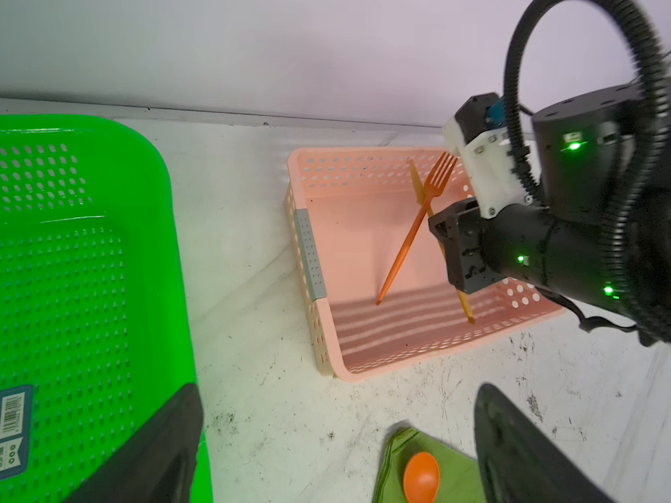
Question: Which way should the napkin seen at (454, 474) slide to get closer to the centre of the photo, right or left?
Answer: left

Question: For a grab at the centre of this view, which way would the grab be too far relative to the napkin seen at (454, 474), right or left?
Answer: left

